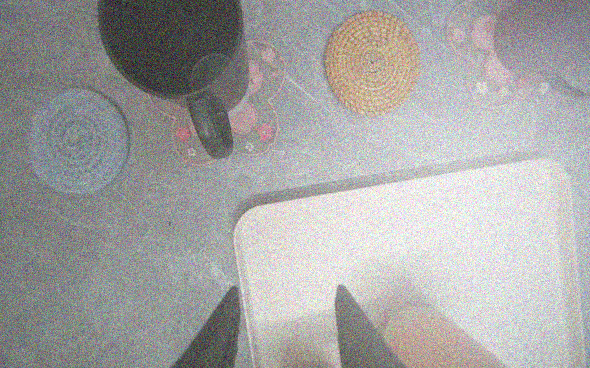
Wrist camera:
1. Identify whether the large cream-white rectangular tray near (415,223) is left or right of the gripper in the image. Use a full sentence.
To grasp the large cream-white rectangular tray near (415,223), the jaws have to slide right.
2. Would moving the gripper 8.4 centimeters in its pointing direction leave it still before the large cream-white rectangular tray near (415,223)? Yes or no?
yes
